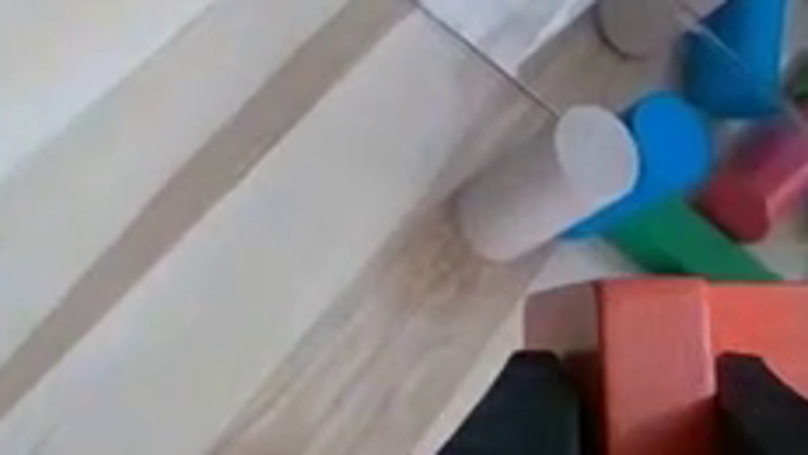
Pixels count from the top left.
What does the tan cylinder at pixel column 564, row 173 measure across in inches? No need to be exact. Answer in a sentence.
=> The span of the tan cylinder at pixel column 564, row 173 from edge to edge is 1 inch.
